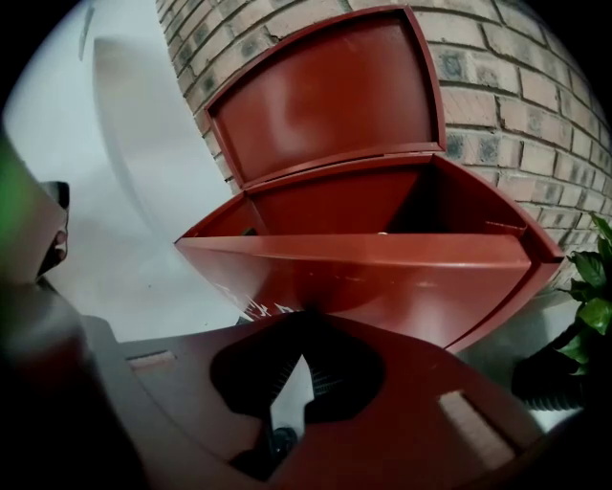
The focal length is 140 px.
| direct distance pixel (360, 320)–the fire extinguisher box at (382, 278) | 4.7 centimetres |
